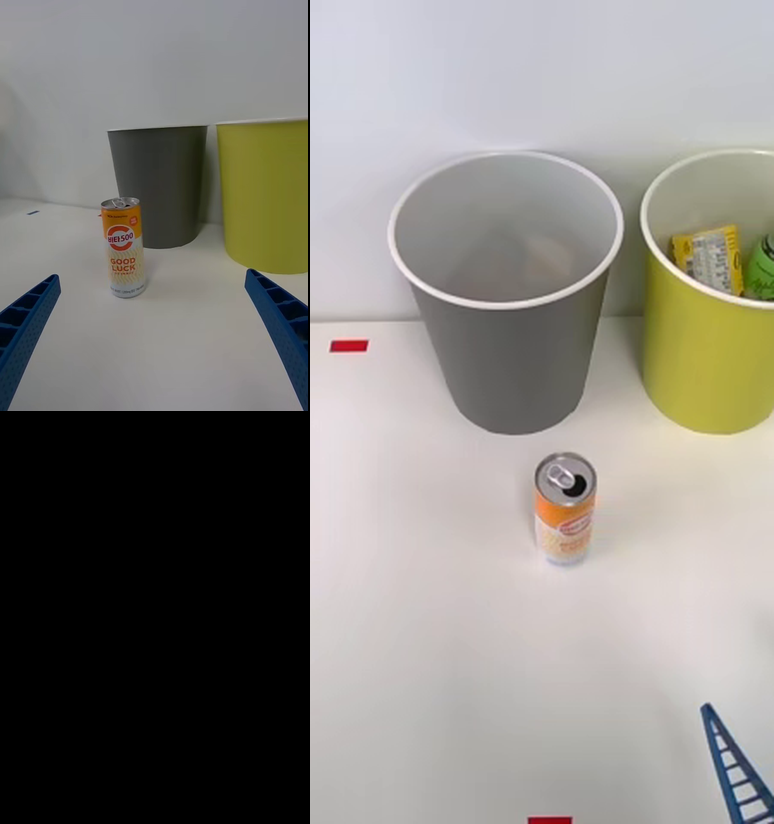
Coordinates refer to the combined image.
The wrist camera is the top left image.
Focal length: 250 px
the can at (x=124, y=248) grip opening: 4.7 cm
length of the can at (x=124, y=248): 14.0 cm
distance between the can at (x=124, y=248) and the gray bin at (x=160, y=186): 16.1 cm
